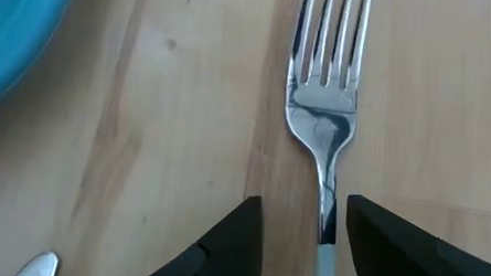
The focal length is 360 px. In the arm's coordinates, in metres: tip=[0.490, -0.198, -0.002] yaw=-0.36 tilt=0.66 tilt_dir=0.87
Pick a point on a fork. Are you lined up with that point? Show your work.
Fork: at (329, 108)
Going straight down, the gripper lands at: (300, 207)
Offset right in the image ≈ 0.009 m
Offset up in the image ≈ 0.031 m
Image right, in the arm's axes = (cos(yaw), sin(yaw)) = (cos(-0.36), sin(-0.36)) = (0.936, -0.352)
Image up, in the arm's axes = (-sin(yaw), cos(yaw)) = (0.352, 0.936)
Move = offset right × image right + offset up × image up = 0.009 × (0.936, -0.352) + 0.031 × (0.352, 0.936) = (0.019, 0.026) m
New position = tip + move = (0.490, -0.198) + (0.019, 0.026) = (0.509, -0.172) m
Distance to move = √(0.019² + 0.026²) = 0.032 m
Lined up (within 0.02 m)? 0.032 ≥ 0.02, so no
